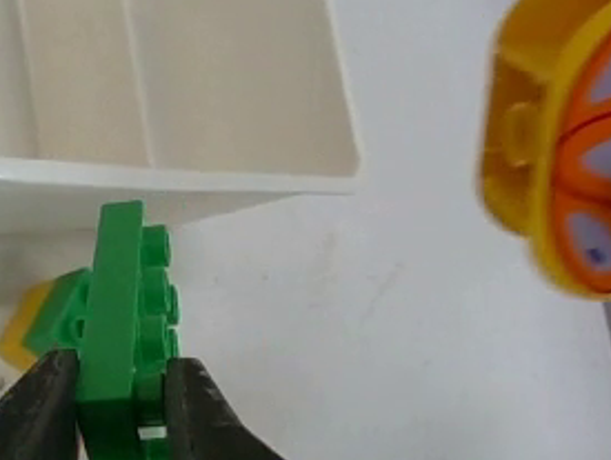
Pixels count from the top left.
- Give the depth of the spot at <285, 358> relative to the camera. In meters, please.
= 0.431
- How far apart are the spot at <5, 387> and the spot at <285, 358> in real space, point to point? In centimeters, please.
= 15.9
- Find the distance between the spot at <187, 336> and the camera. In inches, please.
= 15.1
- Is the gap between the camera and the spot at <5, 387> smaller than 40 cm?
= yes
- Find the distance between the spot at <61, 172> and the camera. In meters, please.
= 0.235
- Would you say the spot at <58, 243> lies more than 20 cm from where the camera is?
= yes
